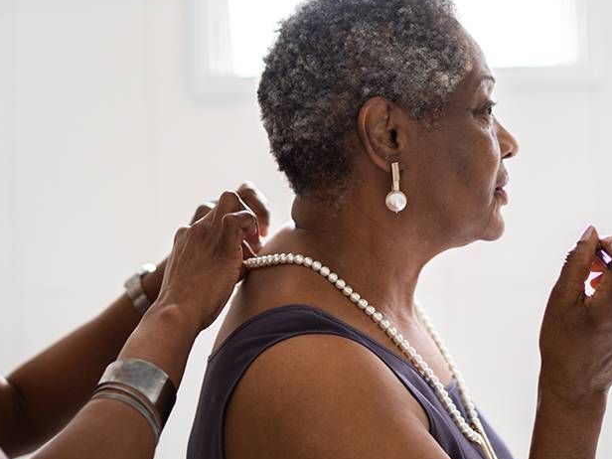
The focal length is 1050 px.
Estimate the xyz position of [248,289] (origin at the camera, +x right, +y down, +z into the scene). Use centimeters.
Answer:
(-7, 8, 134)

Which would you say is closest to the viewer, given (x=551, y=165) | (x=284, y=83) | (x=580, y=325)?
(x=580, y=325)

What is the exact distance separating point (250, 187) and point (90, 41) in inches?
61.6

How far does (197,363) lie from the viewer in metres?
2.90

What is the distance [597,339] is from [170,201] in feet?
6.28

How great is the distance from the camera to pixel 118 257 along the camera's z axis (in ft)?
9.71

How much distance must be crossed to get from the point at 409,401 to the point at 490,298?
64.6 inches

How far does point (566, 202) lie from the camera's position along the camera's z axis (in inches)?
109

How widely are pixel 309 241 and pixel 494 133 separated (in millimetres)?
293

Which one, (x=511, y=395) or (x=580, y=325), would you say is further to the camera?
(x=511, y=395)

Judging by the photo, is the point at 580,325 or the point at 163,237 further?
the point at 163,237

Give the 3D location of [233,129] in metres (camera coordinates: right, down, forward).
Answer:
(-0.20, -0.27, 2.89)

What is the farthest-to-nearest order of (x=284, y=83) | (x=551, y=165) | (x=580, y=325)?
(x=551, y=165), (x=284, y=83), (x=580, y=325)

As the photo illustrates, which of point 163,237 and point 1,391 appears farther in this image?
point 163,237

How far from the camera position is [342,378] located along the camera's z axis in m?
1.13

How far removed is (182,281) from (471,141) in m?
0.43

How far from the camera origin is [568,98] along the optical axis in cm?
275

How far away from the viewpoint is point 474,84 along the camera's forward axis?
138 cm

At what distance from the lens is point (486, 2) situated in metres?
2.86

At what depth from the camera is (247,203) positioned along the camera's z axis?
1556 millimetres

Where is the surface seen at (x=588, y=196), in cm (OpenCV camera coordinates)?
(75, -9, 276)

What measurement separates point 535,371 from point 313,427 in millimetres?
1808

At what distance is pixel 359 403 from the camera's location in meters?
1.11
